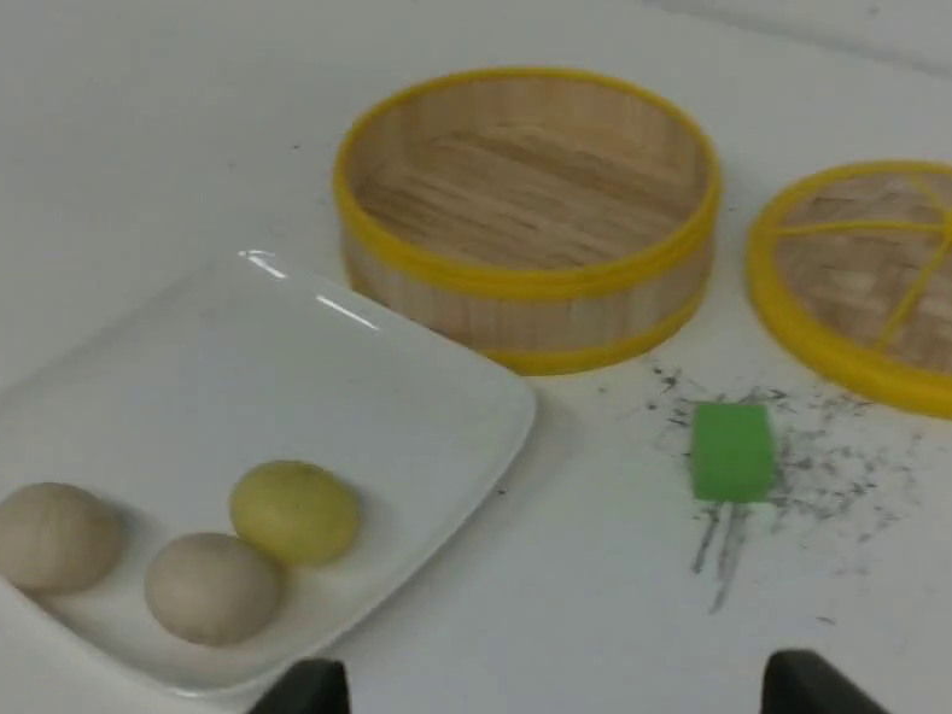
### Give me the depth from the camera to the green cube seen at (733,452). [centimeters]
50.0cm

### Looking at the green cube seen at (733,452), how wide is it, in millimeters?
40mm

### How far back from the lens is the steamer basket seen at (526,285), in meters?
0.550m

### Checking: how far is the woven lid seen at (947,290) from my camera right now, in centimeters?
58.4cm

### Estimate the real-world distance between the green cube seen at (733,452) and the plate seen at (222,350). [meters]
0.283m

